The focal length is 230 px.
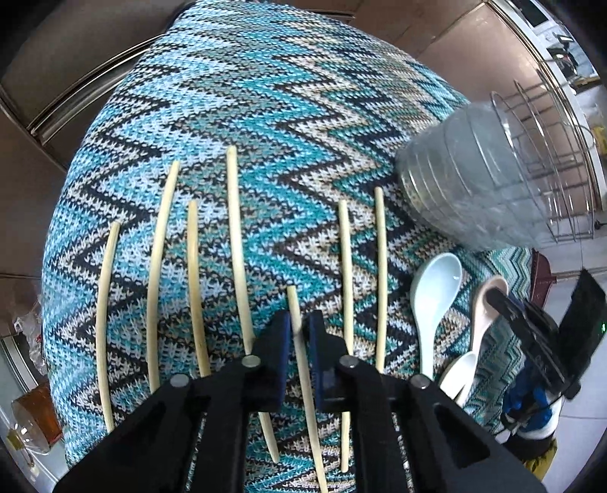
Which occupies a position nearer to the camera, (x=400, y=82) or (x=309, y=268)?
(x=309, y=268)

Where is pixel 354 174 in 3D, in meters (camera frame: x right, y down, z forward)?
(0.035, -0.052, 0.143)

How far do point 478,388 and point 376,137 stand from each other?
28.5cm

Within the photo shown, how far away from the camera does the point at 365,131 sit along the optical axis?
15.1 cm

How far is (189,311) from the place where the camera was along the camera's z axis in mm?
104

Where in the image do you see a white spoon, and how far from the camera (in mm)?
[460, 373], 153 mm

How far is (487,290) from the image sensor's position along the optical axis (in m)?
0.170

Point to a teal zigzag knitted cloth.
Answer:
[265, 114]

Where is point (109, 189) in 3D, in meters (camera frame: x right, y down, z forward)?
(-0.106, -0.037, 0.093)

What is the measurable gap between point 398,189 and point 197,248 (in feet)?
0.451

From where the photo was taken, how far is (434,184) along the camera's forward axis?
0.126 metres

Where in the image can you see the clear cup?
[478,178]

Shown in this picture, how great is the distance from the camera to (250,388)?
0.066 m

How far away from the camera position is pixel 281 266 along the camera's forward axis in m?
0.122

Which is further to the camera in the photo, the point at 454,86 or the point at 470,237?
the point at 454,86

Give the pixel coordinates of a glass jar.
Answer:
(33, 421)

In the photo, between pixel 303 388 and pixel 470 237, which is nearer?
pixel 303 388

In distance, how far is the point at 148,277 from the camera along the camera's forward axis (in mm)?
99

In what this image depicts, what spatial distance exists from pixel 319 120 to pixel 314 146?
0.024 meters

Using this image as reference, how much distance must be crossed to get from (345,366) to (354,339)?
0.201 feet

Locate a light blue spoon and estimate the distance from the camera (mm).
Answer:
(436, 284), 136 mm

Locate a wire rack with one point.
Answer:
[557, 159]

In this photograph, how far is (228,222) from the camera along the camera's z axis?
0.115 metres
